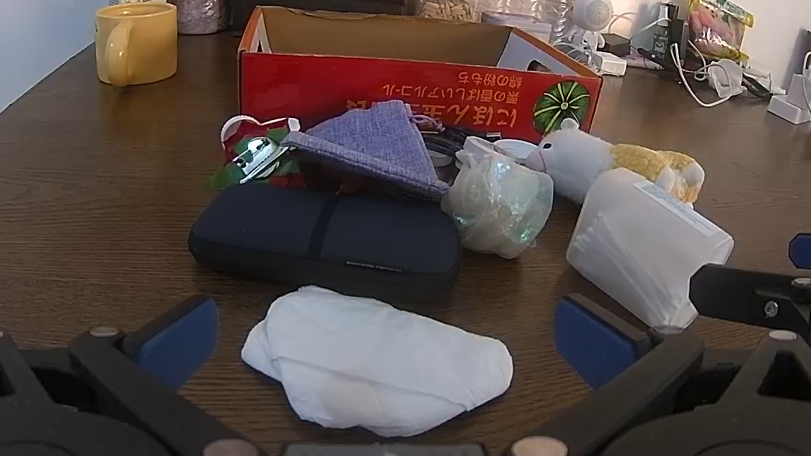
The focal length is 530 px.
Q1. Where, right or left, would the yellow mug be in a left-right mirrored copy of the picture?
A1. right

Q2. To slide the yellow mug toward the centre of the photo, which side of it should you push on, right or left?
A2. left

